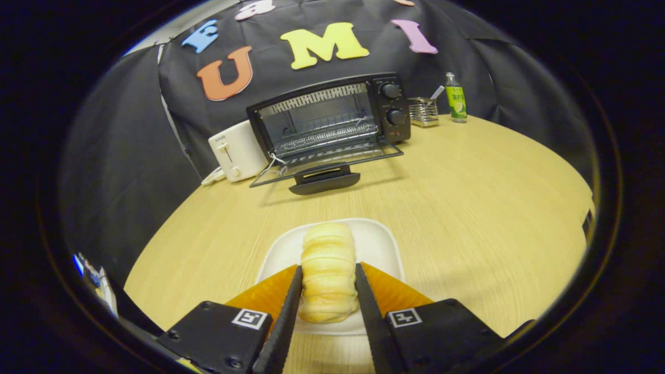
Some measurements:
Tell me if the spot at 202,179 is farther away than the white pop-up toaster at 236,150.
Yes.
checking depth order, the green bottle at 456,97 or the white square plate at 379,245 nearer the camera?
The white square plate.
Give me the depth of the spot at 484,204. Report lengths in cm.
Approximately 16.7 cm.
